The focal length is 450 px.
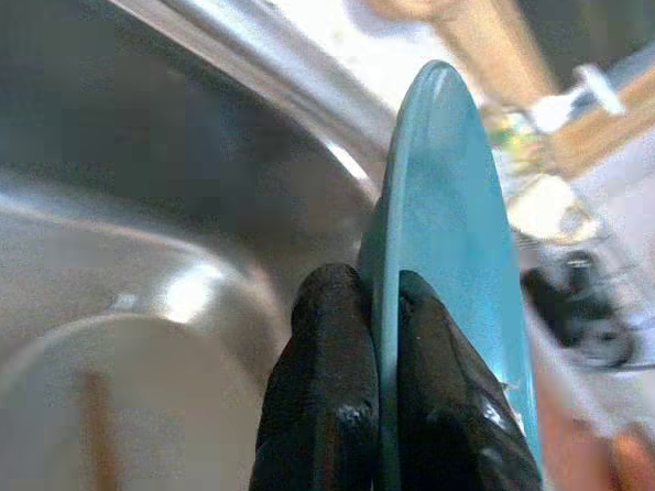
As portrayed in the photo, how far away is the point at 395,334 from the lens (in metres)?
0.07

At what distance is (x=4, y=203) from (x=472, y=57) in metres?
0.43

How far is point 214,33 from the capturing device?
305 millimetres

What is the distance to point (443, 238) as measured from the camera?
18.5cm

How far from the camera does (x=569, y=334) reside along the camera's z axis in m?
0.42

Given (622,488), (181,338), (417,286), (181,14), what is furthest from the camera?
(622,488)

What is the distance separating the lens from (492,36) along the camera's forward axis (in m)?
0.45

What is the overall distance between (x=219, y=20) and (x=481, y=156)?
210mm

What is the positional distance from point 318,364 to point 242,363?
1.035 ft

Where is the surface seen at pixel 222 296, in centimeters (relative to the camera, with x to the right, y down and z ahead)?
(-8.9, 4.4, 38.0)

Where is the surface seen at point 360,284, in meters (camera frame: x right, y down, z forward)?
(0.006, 0.007, 0.083)

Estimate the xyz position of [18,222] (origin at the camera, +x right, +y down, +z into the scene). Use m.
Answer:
(-0.195, -0.014, 0.281)

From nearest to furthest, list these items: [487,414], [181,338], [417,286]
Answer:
[487,414] < [417,286] < [181,338]

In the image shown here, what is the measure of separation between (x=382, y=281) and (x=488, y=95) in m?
0.48

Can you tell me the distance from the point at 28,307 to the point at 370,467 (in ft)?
0.90

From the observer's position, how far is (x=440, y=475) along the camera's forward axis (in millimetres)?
60

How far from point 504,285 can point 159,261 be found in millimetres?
254

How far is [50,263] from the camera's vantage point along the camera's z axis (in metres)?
0.29

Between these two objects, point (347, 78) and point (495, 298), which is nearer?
point (495, 298)

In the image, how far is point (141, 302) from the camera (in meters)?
0.33

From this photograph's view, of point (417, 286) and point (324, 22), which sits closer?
point (417, 286)

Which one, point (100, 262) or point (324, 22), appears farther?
point (324, 22)

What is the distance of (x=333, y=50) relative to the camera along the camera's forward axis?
39.2cm
